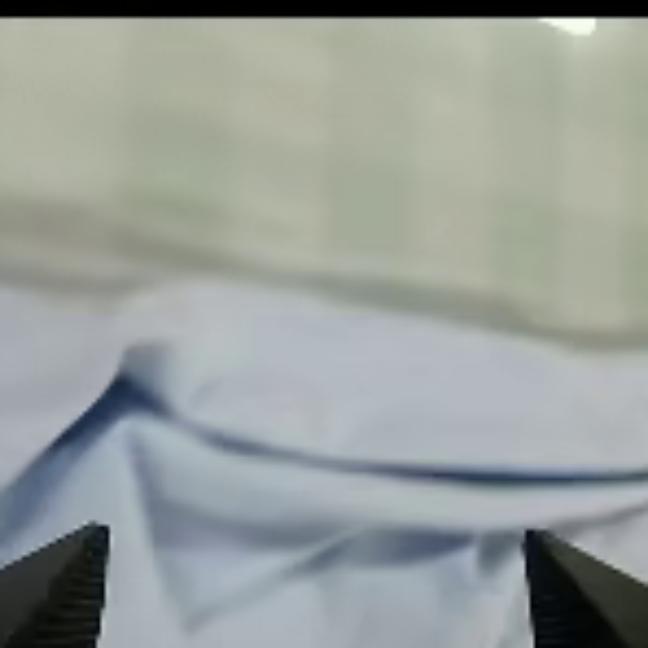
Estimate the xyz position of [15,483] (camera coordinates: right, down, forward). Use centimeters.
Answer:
(-9.1, 4.7, 30.7)

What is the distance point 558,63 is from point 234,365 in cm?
19.4

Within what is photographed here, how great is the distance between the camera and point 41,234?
317mm

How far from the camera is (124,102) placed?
333mm

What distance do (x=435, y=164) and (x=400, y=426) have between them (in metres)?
0.099

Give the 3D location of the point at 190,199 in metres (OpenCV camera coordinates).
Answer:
(-0.043, -0.040, 0.343)

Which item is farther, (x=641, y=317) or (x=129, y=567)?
(x=641, y=317)

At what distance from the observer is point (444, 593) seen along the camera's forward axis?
391 mm

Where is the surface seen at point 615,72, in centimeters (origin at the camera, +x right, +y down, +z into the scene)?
(12.4, -10.7, 45.5)

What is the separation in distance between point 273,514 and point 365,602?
51 millimetres

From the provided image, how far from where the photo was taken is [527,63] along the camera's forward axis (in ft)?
1.404

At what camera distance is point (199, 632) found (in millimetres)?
336

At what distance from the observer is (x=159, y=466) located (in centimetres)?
33.2

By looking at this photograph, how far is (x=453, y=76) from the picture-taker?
407 millimetres

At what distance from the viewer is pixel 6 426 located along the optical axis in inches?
12.11

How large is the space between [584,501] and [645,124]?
0.545 feet

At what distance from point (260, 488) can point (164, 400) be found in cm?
4.6

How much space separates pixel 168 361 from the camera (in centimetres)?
33.7

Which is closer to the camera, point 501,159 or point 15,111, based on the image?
point 15,111

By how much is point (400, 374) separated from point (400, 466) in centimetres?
3.4
